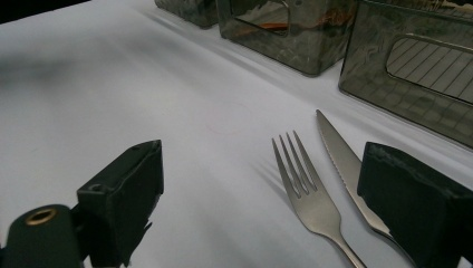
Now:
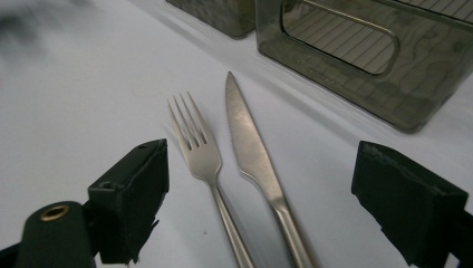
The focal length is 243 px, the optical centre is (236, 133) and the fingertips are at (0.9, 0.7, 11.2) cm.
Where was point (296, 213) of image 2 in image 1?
out of view
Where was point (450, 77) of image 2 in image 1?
out of view
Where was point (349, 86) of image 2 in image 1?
[461, 128]
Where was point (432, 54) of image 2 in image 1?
out of view
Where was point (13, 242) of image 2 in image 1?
out of view
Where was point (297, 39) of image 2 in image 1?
[403, 79]
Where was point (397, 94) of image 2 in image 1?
out of view
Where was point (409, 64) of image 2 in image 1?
out of view
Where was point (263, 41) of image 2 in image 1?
[347, 80]
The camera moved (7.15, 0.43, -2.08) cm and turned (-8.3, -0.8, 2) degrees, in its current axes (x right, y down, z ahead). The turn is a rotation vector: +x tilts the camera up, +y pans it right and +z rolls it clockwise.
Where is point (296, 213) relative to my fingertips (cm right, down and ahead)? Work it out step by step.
Match in image 1: out of view, so can't triangulate
Depth by eye ≈ 13.6 cm
Right of the camera = (x − centre x) × depth ÷ focal length = (296 − 236) × 13.6 ÷ 243 = 3.4 cm
Down from the camera = (y − centre y) × depth ÷ focal length = (213 − 133) × 13.6 ÷ 243 = 4.5 cm
From the fingertips = (right, down, depth) − fingertips = (3.4, 4.5, 13.6) − (0.9, 0.7, 11.2) = (2.5, 3.8, 2.4) cm
Between the fingers? no
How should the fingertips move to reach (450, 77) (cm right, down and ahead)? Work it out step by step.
Match in image 1: out of view, so can't triangulate
Depth by eye ≈ 12.1 cm
Right of the camera = (x − centre x) × depth ÷ focal length = (450 − 236) × 12.1 ÷ 243 = 10.7 cm
Down from the camera = (y − centre y) × depth ÷ focal length = (77 − 133) × 12.1 ÷ 243 = -2.8 cm
From the fingertips = (right, down, depth) − fingertips = (10.7, -2.8, 12.1) − (0.9, 0.7, 11.2) = (9.8, -3.5, 0.9) cm
Between the fingers? no
